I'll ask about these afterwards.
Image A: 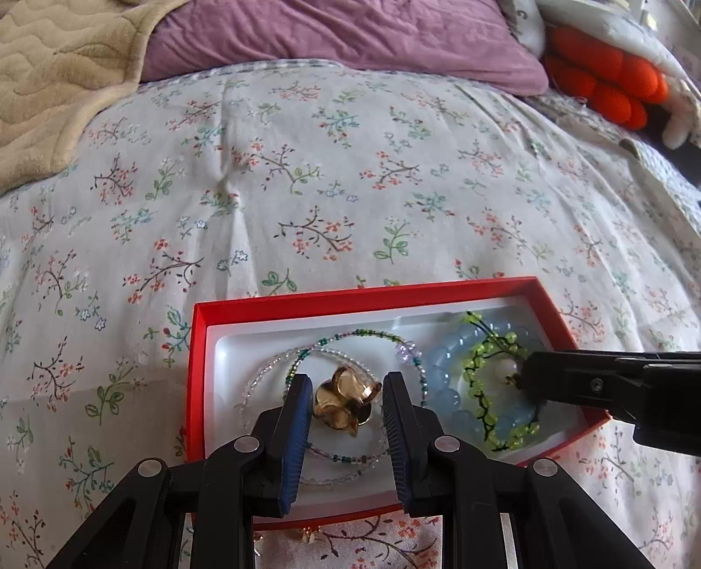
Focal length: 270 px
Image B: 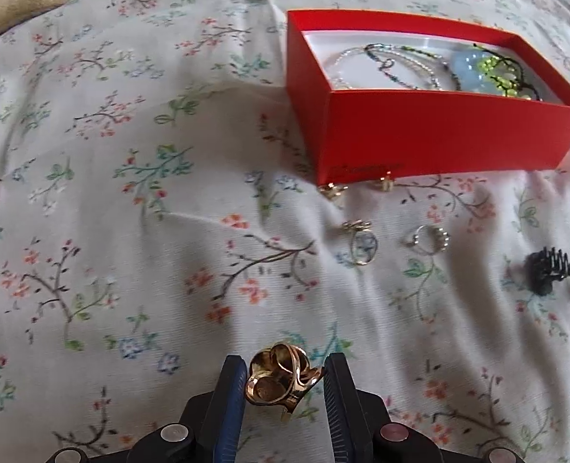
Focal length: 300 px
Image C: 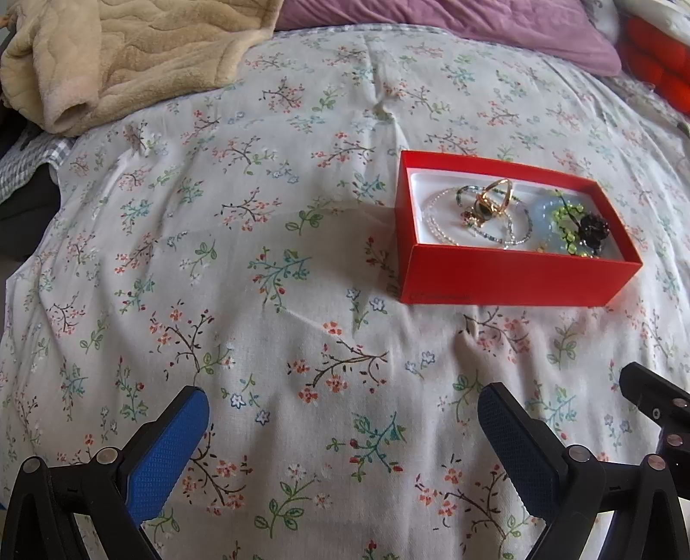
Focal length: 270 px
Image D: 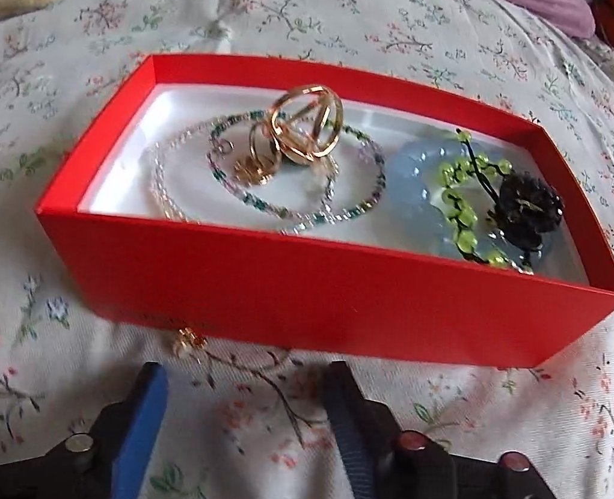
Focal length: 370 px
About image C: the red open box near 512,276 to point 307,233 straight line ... 14.7 centimetres
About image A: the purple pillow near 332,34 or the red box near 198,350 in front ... The red box
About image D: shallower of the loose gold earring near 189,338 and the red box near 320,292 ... The red box
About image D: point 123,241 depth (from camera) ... 8.3 centimetres
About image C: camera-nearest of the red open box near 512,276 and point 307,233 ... The red open box near 512,276
